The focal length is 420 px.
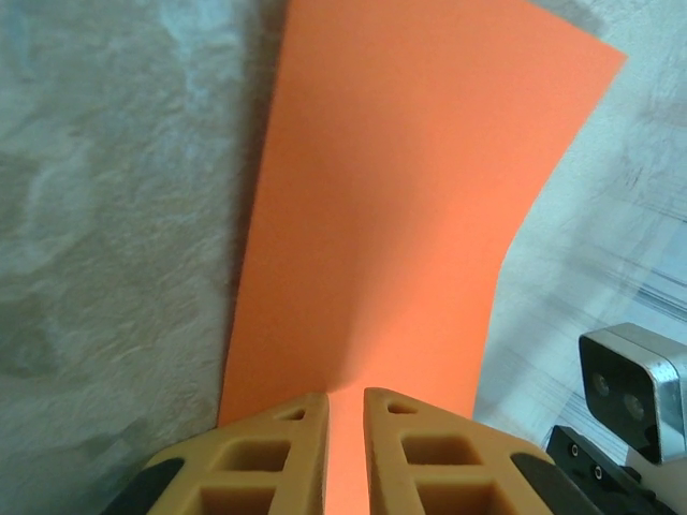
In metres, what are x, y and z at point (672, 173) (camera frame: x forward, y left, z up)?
(0.276, -0.223, 0.054)

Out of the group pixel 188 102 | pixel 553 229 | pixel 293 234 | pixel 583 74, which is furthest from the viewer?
pixel 553 229

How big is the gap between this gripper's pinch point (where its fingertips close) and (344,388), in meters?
0.004

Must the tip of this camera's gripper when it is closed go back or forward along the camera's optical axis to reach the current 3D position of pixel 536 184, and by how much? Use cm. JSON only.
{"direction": "forward", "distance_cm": 2.0}

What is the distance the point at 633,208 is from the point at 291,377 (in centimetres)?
24.9

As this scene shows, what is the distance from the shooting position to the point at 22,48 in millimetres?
33

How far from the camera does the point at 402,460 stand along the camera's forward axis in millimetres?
62

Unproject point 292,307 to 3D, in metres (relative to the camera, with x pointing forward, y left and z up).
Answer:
(0.072, 0.008, -0.009)

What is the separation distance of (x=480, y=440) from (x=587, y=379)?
14.9cm

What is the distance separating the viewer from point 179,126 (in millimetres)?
45

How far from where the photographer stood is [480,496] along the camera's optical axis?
0.195 ft

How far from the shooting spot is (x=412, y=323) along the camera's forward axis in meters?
0.102

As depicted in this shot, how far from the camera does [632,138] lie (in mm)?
170

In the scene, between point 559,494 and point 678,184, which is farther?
point 678,184

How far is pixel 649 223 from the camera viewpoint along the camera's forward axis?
1.029 ft

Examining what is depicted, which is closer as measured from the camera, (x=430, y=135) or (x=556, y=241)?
(x=430, y=135)

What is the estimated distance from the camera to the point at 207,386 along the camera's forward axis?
67mm

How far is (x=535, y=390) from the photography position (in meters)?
0.314

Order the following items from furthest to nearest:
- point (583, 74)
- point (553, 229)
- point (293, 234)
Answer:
1. point (553, 229)
2. point (583, 74)
3. point (293, 234)

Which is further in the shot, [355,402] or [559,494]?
[355,402]

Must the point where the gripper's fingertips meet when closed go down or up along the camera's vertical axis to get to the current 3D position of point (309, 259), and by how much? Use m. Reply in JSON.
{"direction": "up", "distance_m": 0.034}

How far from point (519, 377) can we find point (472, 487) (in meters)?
0.211

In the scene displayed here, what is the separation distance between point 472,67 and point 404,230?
0.032 m

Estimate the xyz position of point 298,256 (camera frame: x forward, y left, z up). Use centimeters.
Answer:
(6.7, 0.6, 0.0)

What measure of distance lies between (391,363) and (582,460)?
0.150m

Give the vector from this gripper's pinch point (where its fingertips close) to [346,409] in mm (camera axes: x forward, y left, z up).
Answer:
(4, -1, -2)

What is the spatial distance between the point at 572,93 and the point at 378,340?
7.6 centimetres
